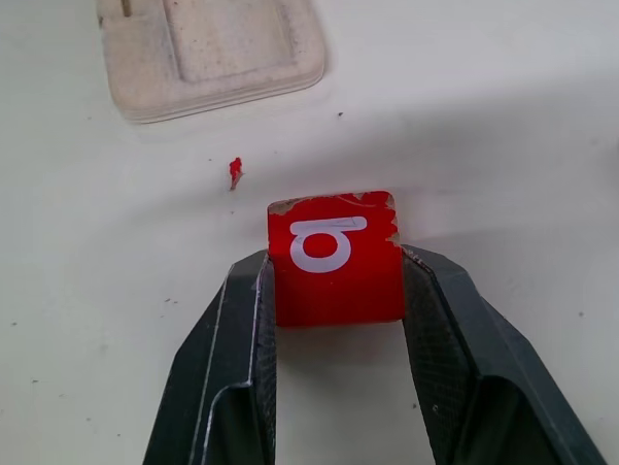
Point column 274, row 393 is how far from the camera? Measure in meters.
0.077 meters
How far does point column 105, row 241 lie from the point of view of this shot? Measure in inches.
4.5 inches
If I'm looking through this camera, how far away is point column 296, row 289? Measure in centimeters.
9.3 centimeters
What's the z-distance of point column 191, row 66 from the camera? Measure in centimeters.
12.6 centimeters
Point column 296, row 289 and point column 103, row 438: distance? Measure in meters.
0.062 meters
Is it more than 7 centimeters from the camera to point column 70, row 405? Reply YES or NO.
YES
